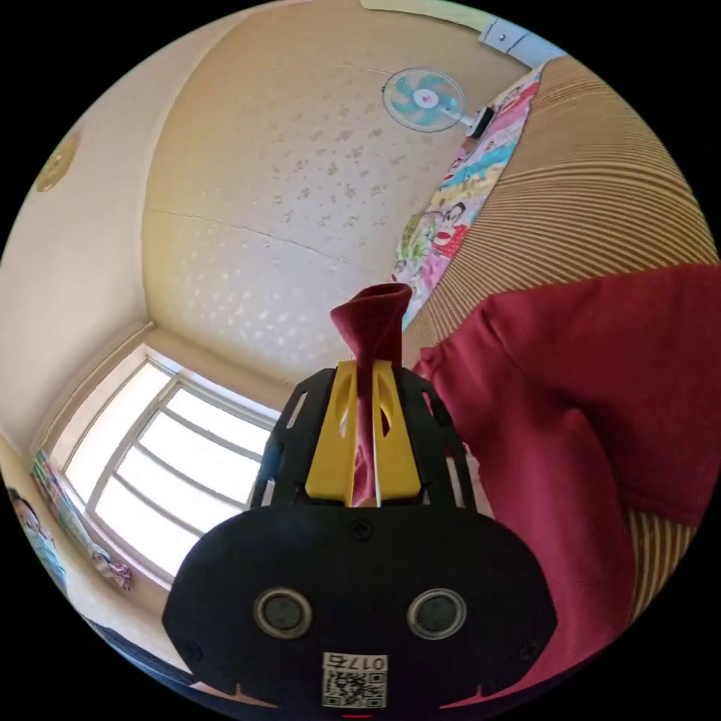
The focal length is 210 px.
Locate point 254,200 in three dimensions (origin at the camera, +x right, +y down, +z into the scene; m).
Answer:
(-0.804, -1.263, 1.162)

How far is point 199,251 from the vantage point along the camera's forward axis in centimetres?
142.6

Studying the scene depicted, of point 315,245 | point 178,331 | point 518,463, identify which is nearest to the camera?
point 518,463

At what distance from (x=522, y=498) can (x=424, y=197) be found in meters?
1.55

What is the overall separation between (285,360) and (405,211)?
5.668 ft

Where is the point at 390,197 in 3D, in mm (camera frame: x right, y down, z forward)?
(188, -1111, 1098)

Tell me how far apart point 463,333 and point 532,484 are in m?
0.28

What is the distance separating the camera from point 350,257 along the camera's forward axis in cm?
139.6

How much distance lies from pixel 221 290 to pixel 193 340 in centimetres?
94.9

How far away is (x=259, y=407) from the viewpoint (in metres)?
2.16

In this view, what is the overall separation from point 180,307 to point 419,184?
8.624 feet

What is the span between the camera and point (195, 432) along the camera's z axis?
1.78 metres

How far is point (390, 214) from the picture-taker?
3.833 feet

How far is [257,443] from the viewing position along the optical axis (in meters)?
2.05

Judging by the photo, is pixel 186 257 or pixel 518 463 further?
pixel 186 257

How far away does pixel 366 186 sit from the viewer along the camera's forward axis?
3.504 ft

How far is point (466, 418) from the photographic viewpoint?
0.928 feet

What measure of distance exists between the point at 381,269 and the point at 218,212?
4.809 feet

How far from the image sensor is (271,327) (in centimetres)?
186.3

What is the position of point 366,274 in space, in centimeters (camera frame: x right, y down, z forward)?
(3.7, -69.4, 145.5)

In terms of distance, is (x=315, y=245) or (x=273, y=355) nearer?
(x=315, y=245)

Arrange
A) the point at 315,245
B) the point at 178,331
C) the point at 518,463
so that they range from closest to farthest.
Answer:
the point at 518,463
the point at 315,245
the point at 178,331
